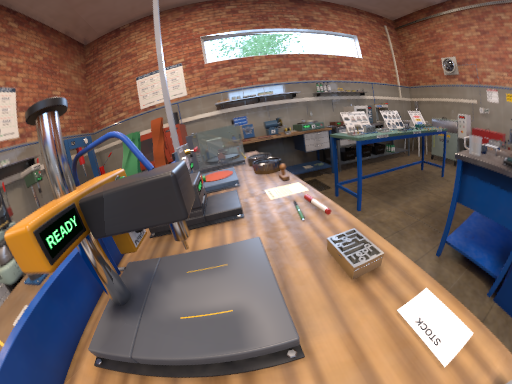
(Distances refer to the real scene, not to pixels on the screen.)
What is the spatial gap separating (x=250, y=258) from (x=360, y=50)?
5218 mm

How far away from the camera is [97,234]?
19.1 cm

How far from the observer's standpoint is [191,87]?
308.1 cm

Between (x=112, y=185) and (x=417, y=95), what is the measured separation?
636.3cm

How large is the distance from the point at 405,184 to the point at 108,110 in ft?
17.984

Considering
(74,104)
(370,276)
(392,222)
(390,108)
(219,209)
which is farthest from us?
(390,108)

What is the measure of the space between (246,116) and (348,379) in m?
3.700

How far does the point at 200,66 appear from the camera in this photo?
2.976 metres

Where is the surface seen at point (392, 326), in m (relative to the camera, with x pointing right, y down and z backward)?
(0.192, 0.189, -0.178)

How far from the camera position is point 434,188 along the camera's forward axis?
2.032m

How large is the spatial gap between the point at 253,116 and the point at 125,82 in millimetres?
2685

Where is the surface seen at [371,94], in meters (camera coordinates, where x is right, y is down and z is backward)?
(2.784, -2.350, -3.696)

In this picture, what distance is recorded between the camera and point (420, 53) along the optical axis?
2.840 metres

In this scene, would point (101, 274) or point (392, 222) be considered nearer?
point (101, 274)

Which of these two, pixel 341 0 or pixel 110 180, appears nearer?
pixel 110 180

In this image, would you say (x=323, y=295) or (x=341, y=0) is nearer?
(x=323, y=295)

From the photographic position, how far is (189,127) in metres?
3.317

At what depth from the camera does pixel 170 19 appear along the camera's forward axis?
2486mm

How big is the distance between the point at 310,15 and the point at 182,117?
357.7cm

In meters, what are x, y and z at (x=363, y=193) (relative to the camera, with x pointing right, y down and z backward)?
(1.501, 0.021, -2.429)

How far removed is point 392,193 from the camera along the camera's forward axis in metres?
2.231

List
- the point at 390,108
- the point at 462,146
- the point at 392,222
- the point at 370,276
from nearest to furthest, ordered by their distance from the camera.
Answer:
1. the point at 370,276
2. the point at 392,222
3. the point at 462,146
4. the point at 390,108

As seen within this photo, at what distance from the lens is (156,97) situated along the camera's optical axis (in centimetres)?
300.1
